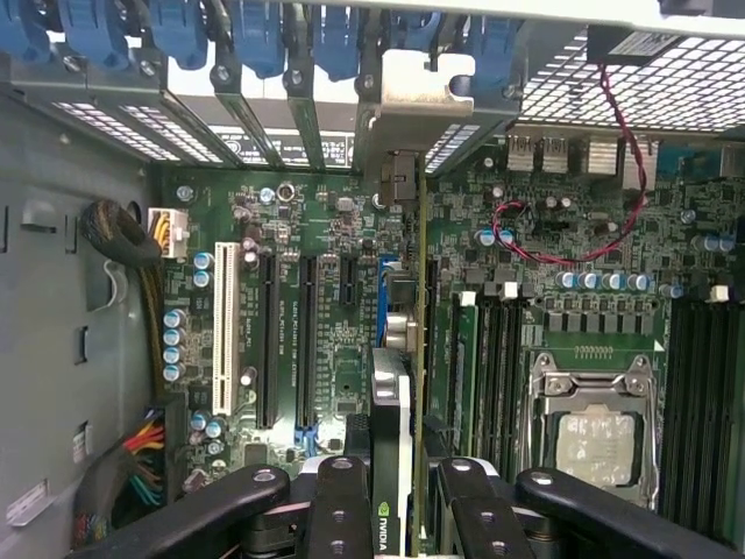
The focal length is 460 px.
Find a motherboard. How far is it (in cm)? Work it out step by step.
Location: (547, 355)
Opposite edges: (164, 322), (674, 328)
Apparent size = sqrt((674 - 164)^2 + (328 - 322)^2) = 510 px
True size: about 27.3 cm
Distance = focal length * true size / apparent size = 460 * 27.3 / 510 = 24.6 cm
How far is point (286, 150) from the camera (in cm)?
19.8
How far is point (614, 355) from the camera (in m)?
0.250
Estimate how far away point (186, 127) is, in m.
0.164
